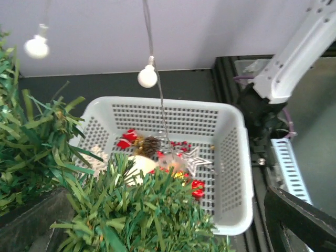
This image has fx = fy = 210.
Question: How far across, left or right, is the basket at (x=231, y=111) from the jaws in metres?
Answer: right by 0.131 m

